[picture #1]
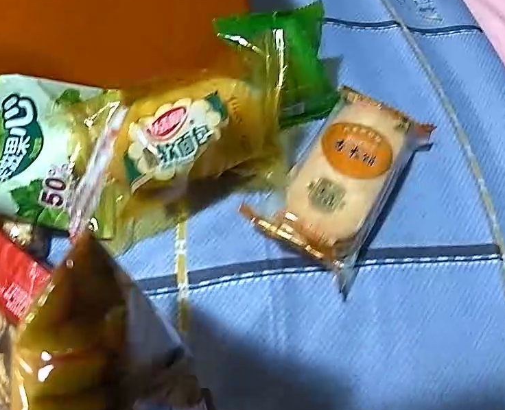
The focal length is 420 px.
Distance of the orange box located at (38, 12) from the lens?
Estimated at 168 millimeters.
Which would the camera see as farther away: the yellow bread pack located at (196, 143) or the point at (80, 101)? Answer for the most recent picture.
Looks like the point at (80, 101).
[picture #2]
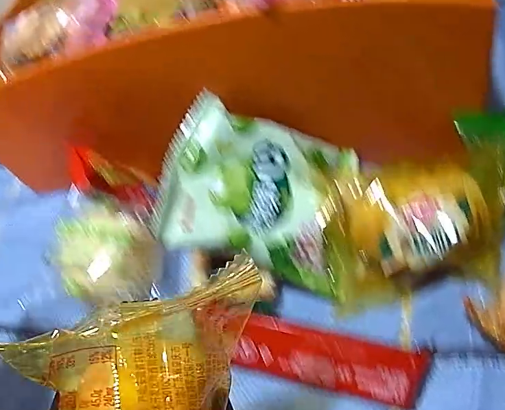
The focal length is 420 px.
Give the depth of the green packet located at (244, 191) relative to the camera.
About 225 millimeters from the camera.
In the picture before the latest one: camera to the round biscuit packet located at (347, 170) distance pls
Its depth is about 179 millimeters.
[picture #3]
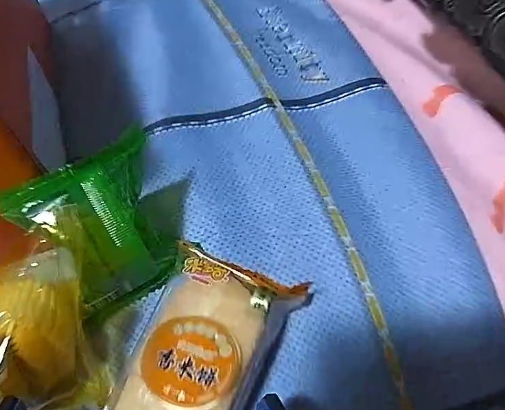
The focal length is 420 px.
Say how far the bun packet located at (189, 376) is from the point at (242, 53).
I'd say 191 millimeters.
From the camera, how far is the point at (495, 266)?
172 millimeters, roughly.
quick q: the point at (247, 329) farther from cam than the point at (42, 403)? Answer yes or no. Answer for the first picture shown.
yes
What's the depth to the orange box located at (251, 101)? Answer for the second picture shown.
The depth is 231 millimeters.
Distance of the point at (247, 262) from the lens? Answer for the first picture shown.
Close to 183 millimeters.
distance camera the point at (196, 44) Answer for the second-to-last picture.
The camera is 199 millimeters from the point at (196, 44).
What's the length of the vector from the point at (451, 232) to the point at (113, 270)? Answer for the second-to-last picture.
Approximately 178 millimeters.
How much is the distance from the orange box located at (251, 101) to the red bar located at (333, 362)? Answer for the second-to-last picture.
approx 141 millimeters
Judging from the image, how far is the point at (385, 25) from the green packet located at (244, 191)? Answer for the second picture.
approx 114 millimeters
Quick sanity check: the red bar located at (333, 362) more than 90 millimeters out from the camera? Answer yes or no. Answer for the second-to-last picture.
yes
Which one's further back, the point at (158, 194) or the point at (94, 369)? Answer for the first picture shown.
The point at (158, 194), I'd say.
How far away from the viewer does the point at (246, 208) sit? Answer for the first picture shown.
187 millimeters or so.
